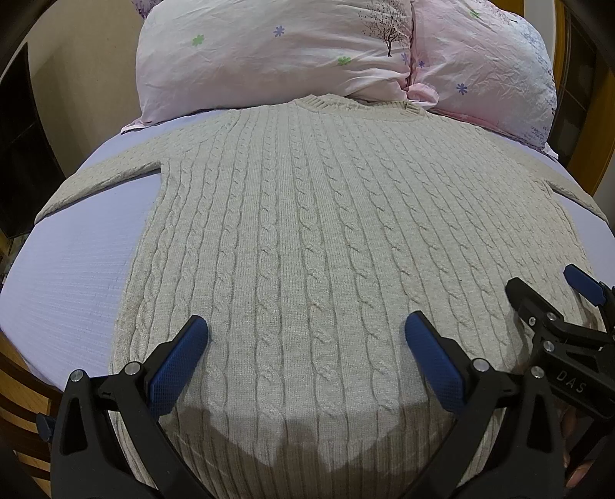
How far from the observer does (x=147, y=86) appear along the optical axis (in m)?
0.244

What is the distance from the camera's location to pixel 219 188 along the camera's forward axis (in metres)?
0.159

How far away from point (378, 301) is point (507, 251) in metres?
0.115

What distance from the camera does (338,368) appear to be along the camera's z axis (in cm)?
8.8

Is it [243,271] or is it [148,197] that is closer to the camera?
[243,271]

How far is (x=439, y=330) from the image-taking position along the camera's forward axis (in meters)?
0.095

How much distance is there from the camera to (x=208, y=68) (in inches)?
9.47

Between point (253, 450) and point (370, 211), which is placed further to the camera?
point (370, 211)

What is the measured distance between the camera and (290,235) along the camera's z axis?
0.132 m

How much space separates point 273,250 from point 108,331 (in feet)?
0.374

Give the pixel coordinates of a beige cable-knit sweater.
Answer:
(308,230)

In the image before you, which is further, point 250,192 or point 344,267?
point 250,192

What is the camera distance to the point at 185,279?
0.371ft

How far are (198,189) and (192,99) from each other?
0.746 ft

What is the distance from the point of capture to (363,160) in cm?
18.6

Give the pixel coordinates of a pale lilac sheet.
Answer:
(73, 269)

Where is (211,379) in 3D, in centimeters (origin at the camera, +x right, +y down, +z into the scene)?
(-3.9, 5.4, 8.4)

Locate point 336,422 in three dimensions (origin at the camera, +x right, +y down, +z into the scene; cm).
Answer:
(1.2, 6.6, 7.4)

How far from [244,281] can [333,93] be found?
32.4cm
